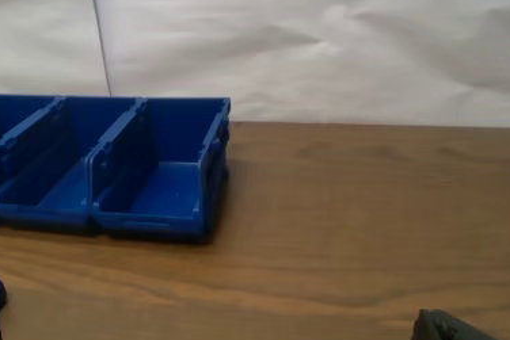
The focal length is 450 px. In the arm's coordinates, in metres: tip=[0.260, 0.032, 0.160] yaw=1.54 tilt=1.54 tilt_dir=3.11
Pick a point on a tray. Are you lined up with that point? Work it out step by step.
Tray: pixel (72, 184)
Going straight down, the gripper lands: below the picture
Error right in the picture ≈ -0.166 m
Error up in the picture ≈ 0.337 m
Picture right, in the arm's axes = (cos(yaw), sin(yaw)) = (cos(1.54), sin(1.54)) = (0.031, 1.000)
Picture up, in the arm's axes = (-sin(yaw), cos(yaw)) = (-1.000, 0.031)
Move = error right · picture right + error up · picture up = -0.166 · (0.031, 1.000) + 0.337 · (-1.000, 0.031) = (-0.342, -0.156) m
Target = tip + move = (0.260, 0.032) + (-0.342, -0.156) = (-0.082, -0.124) m
Distance to move = √((-0.342)² + (-0.156)²) = 0.376 m
Lined up (within 0.02 m)? 0.376 ≥ 0.02, so no
